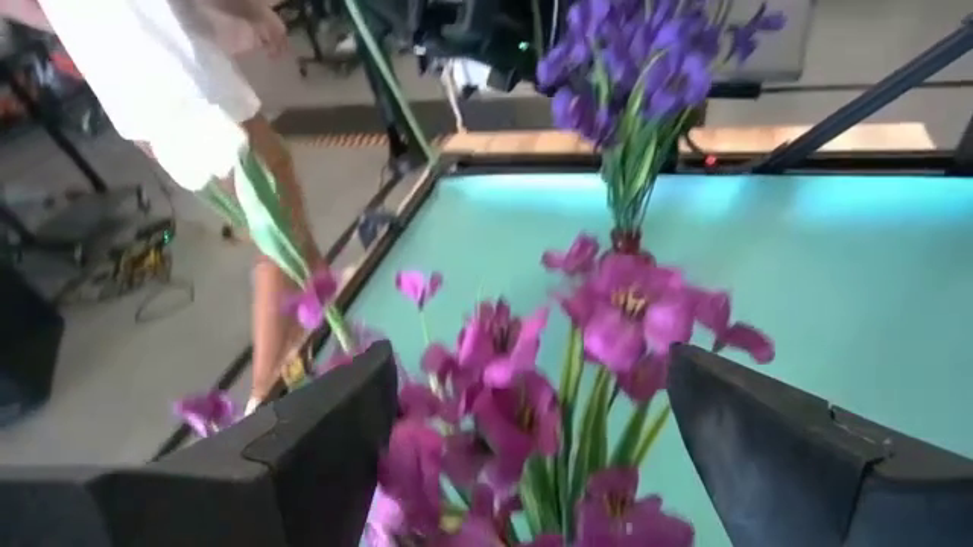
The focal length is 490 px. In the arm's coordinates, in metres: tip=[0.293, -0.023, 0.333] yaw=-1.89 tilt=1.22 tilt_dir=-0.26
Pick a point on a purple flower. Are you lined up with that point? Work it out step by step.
Purple flower: at (207, 411)
Going straight down, the gripper lands: below the picture
Offset right in the picture ≈ -0.158 m
Offset up in the picture ≈ 0.061 m
Picture right, in the arm's axes = (cos(yaw), sin(yaw)) = (cos(-1.89), sin(-1.89)) = (-0.314, -0.949)
Picture up, in the arm's axes = (-sin(yaw), cos(yaw)) = (0.949, -0.314)
Move = offset right · picture right + offset up · picture up = -0.158 · (-0.314, -0.949) + 0.061 · (0.949, -0.314) = (0.108, 0.131) m
Target = tip + move = (0.293, -0.023) + (0.108, 0.131) = (0.401, 0.108) m
Length of the move = √(0.108² + 0.131²) = 0.170 m
Lined up (within 0.02 m)? 0.170 ≥ 0.02, so no
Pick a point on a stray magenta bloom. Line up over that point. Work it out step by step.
Stray magenta bloom: at (417, 286)
Going straight down, the gripper lands: below the picture
Offset right in the picture ≈ -0.062 m
Offset up in the picture ≈ 0.123 m
Picture right, in the arm's axes = (cos(yaw), sin(yaw)) = (cos(-1.89), sin(-1.89)) = (-0.314, -0.949)
Picture up, in the arm's axes = (-sin(yaw), cos(yaw)) = (0.949, -0.314)
Move = offset right · picture right + offset up · picture up = -0.062 · (-0.314, -0.949) + 0.123 · (0.949, -0.314) = (0.136, 0.020) m
Target = tip + move = (0.293, -0.023) + (0.136, 0.020) = (0.429, -0.003) m
Length of the move = √(0.136² + 0.020²) = 0.137 m
Already lined up (within 0.02 m)? 0.137 ≥ 0.02, so no
